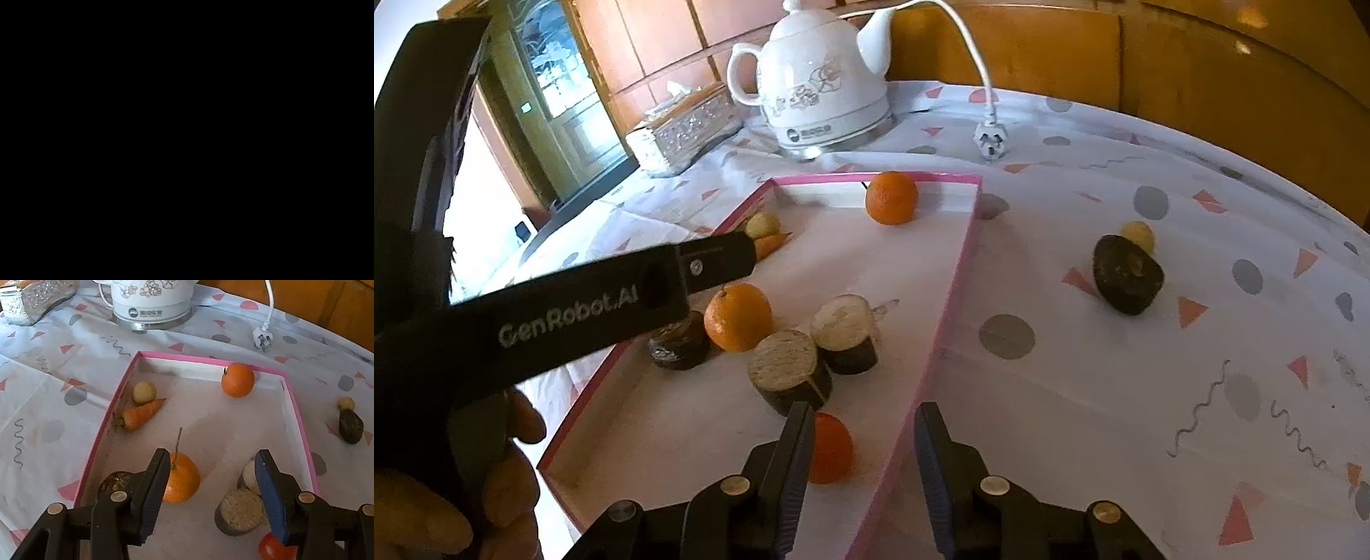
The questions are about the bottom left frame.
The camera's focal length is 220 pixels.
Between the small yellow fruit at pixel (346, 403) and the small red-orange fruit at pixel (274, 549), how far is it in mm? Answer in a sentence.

The straight-line distance between the small red-orange fruit at pixel (274, 549) and the small yellow fruit at pixel (346, 403) is 237 millimetres.

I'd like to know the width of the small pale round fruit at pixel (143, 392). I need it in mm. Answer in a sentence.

The real-world width of the small pale round fruit at pixel (143, 392) is close to 27 millimetres.

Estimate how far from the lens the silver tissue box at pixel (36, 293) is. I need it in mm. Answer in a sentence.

Looking through the camera, the silver tissue box at pixel (36, 293) is about 312 millimetres away.

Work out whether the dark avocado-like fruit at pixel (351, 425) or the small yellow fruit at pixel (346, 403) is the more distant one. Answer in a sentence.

From the camera's viewpoint, the farther of the dark avocado-like fruit at pixel (351, 425) and the small yellow fruit at pixel (346, 403) is the small yellow fruit.

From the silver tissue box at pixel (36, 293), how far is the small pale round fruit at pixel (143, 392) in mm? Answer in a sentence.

The segment joining the silver tissue box at pixel (36, 293) and the small pale round fruit at pixel (143, 392) has a length of 364 millimetres.

